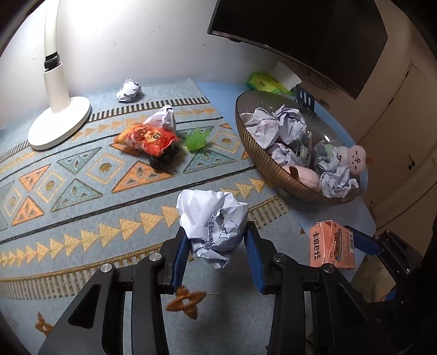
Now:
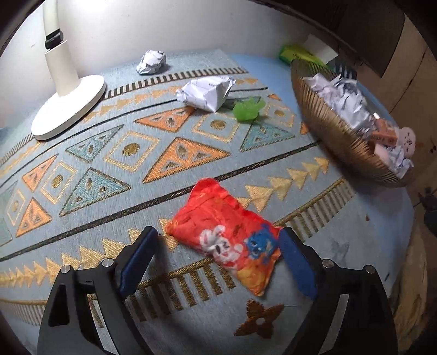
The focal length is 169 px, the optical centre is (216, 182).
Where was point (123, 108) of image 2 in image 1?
[102, 132]
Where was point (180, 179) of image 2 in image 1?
[136, 192]
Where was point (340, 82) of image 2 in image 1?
[283, 112]
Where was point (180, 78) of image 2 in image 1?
[150, 108]
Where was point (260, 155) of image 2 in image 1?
[199, 177]
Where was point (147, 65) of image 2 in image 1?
[124, 94]
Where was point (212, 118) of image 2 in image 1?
hidden
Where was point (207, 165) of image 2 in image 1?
[156, 183]
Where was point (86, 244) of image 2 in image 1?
[69, 232]
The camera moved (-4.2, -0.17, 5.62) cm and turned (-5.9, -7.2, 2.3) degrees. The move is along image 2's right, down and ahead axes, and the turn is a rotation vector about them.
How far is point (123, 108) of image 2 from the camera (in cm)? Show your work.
In image 1: (102, 132)
Lens distortion: too large to triangulate
Estimated depth: about 18.5 cm
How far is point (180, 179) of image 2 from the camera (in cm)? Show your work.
In image 1: (136, 192)
Lens distortion: too large to triangulate
Estimated depth: about 14.6 cm
